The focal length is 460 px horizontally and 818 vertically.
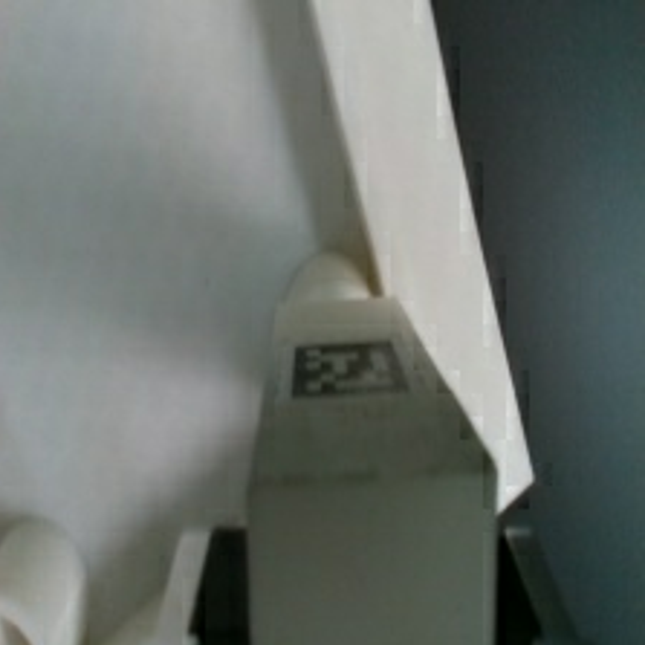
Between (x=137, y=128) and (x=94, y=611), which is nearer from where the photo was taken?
(x=137, y=128)

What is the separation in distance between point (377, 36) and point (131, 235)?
0.275 feet

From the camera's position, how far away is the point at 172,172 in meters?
0.14

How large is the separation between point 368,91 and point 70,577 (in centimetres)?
13.3

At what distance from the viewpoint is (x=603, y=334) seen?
0.539 feet

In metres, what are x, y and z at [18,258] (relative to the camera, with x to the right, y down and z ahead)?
(-0.095, -0.011, 0.144)

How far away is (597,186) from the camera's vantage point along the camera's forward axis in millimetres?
156

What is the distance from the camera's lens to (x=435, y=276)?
0.416ft

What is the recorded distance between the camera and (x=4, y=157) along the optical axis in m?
0.14

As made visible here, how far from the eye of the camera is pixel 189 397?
155 mm

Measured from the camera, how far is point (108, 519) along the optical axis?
0.16 m

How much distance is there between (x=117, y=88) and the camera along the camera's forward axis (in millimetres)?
138

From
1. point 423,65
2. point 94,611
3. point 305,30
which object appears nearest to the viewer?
point 423,65

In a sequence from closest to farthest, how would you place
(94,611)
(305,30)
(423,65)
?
(423,65) < (305,30) < (94,611)

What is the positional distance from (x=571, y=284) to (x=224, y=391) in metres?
0.12

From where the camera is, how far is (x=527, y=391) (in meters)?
0.17

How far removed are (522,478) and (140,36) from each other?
0.448 ft

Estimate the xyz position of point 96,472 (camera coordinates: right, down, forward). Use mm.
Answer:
(-77, 29, 157)

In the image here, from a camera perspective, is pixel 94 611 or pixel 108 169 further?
pixel 94 611

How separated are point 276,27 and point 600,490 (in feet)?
0.50

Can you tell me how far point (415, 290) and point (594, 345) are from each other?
0.269ft

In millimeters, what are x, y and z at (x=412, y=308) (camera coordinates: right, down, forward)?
(25, -2, 128)

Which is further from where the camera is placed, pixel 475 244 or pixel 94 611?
pixel 94 611
